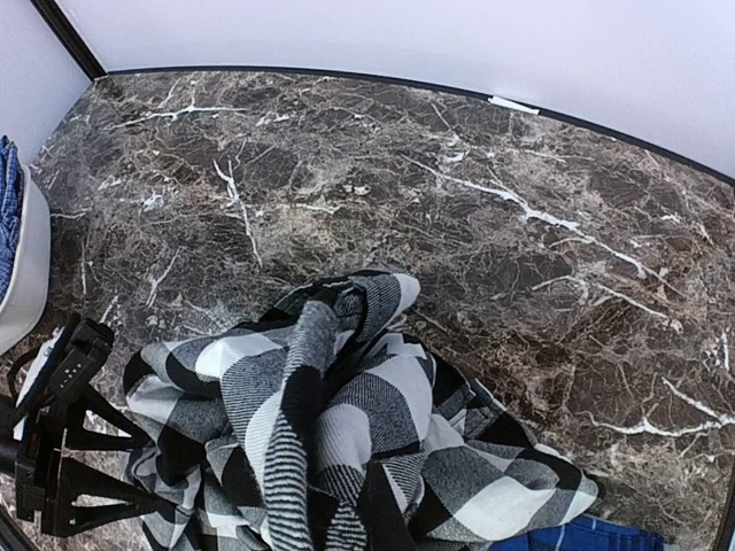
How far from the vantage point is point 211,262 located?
0.39 meters

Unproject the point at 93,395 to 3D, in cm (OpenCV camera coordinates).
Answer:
(-20.0, 9.0, 24.3)

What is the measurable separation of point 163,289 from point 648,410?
487 mm

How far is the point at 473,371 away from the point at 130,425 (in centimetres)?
28.1

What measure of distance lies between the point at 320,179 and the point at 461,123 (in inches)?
6.76

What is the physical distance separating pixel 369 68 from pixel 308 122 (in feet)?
0.42

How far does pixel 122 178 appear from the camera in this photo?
46.6 centimetres

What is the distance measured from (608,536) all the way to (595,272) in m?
0.23

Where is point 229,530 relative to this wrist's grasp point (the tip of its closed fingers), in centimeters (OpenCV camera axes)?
(-9.4, 13.4, 14.2)

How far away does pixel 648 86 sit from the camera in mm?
329

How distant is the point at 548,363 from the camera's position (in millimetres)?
301

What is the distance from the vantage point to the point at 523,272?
33.6 cm

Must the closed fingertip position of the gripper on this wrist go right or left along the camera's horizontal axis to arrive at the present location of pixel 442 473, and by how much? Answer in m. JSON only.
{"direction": "right", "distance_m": 0.040}

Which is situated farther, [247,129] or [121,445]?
[247,129]

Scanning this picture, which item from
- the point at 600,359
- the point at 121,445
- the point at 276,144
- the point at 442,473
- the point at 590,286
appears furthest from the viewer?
the point at 276,144

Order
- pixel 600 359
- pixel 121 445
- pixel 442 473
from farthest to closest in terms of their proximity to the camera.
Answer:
pixel 600 359, pixel 121 445, pixel 442 473

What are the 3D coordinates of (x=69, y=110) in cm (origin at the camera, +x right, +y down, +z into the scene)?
(-57.1, -32.9, 58.8)

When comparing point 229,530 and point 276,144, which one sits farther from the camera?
point 276,144

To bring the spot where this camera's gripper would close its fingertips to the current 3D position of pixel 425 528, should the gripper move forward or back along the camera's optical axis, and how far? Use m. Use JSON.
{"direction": "forward", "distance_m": 0.063}

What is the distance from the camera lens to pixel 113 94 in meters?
0.57

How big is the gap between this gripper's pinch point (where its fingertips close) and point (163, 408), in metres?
0.15

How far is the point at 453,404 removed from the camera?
0.25 metres

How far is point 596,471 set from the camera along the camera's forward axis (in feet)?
0.84

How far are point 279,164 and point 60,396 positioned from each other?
0.33 metres

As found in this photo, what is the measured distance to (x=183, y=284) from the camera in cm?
38.2

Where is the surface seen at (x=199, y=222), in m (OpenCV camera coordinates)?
(-0.175, -0.060, 0.411)

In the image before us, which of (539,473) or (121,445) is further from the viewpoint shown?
(121,445)
